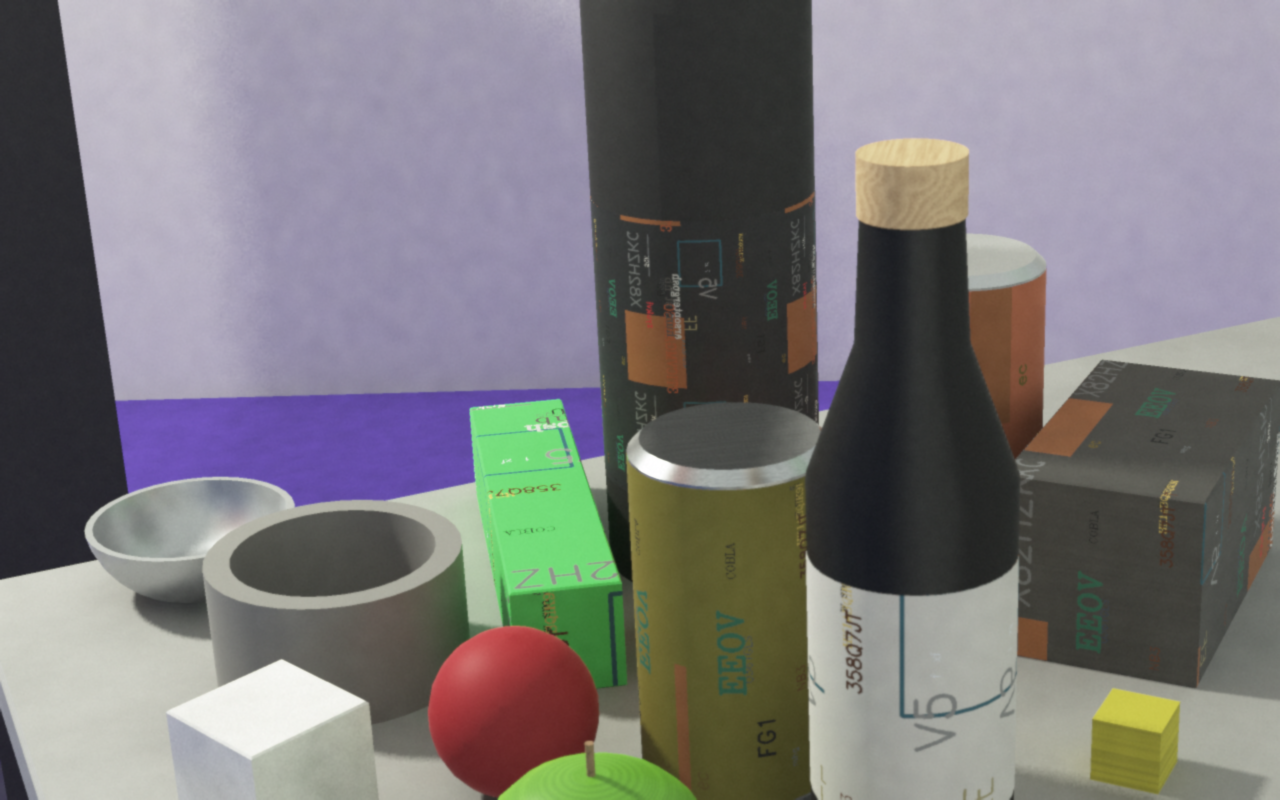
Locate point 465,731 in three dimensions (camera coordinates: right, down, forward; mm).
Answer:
(-56, 106, 672)

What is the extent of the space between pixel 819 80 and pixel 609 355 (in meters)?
2.761

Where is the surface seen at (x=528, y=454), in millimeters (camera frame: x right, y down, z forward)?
(-46, 23, 872)

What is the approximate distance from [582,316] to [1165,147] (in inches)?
40.76

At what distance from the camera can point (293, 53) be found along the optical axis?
3.541 m

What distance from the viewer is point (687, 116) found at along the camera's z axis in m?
0.767

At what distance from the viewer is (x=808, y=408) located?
831 millimetres

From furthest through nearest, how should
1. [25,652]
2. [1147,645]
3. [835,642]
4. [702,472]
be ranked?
[25,652] → [1147,645] → [702,472] → [835,642]

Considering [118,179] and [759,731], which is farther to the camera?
[118,179]

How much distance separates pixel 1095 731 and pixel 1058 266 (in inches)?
118.16

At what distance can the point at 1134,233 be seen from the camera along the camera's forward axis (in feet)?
11.771

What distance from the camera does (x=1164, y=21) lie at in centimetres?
345.8

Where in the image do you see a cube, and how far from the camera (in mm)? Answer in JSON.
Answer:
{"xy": [1135, 740], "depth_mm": 681}

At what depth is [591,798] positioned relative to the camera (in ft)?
1.889

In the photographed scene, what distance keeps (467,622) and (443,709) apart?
0.109 meters

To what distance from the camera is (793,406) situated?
82.1 cm

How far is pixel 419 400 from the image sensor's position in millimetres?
3709

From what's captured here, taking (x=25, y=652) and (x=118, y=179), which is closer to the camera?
(x=25, y=652)
